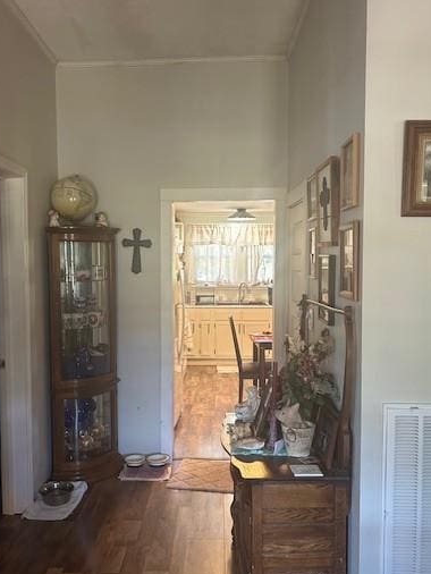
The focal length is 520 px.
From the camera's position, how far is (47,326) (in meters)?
3.60

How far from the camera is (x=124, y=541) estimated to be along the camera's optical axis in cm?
288

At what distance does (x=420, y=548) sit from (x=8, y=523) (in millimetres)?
2311

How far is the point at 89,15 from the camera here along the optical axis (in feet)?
10.3

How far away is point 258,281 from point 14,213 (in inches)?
219

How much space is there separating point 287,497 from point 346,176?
4.36 feet

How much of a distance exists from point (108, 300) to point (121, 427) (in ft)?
3.32

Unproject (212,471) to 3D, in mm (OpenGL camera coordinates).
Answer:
(-22, -1365, -3842)

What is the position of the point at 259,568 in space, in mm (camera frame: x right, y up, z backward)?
(178, -1151, -2121)

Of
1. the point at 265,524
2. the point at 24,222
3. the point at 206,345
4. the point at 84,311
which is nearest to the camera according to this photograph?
the point at 265,524

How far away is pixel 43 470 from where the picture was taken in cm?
349

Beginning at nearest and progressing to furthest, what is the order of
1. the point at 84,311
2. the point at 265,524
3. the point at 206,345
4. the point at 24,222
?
1. the point at 265,524
2. the point at 24,222
3. the point at 84,311
4. the point at 206,345

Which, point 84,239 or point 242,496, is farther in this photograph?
point 84,239

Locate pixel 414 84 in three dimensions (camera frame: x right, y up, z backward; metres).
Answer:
(0.73, 0.74, -1.93)

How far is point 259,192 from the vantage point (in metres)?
3.92

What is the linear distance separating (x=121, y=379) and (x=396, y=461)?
2441mm

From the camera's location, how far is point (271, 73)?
3838 mm

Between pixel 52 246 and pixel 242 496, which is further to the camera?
pixel 52 246

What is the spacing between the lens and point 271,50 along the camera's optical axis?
3688 millimetres

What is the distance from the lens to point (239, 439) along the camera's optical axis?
2404 millimetres

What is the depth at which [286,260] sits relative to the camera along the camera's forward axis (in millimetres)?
3915

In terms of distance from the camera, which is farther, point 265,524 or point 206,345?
point 206,345

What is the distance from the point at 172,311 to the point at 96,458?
121cm
